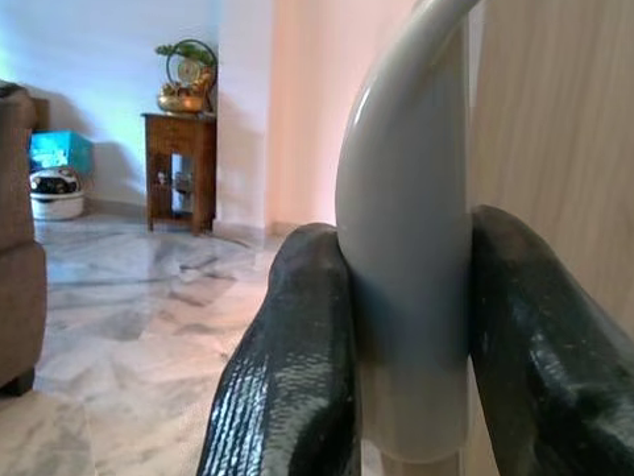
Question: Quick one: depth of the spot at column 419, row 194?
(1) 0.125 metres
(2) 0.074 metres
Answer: 2

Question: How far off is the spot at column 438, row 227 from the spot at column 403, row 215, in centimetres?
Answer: 0.6 centimetres.

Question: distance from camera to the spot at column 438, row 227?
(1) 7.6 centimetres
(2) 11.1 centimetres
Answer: 1

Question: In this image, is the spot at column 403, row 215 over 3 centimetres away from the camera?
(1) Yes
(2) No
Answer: 1

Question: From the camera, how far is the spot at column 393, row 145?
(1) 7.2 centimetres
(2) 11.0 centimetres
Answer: 1

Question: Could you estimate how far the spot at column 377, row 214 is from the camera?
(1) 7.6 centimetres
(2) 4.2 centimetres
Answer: 1

